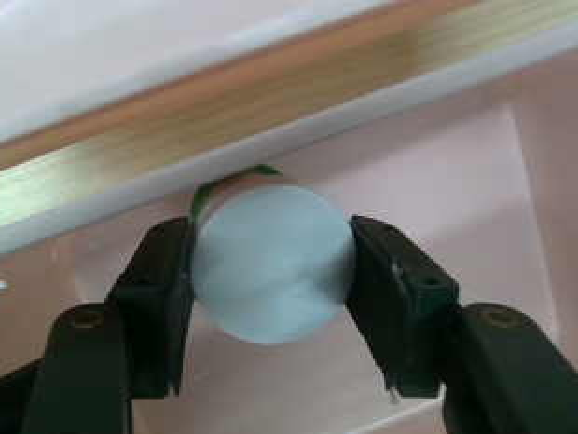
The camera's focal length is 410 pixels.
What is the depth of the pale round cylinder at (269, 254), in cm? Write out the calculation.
Real size ≈ 3.8 cm
Edge pixels: (192, 254), (355, 254)
Size in the image = 355 - 192 = 163 px
Depth = focal length * real size / size in the image = 410 * 3.8 / 163 = 9.6 cm
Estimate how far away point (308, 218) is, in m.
0.092
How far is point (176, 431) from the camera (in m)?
0.189
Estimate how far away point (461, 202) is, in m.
0.181
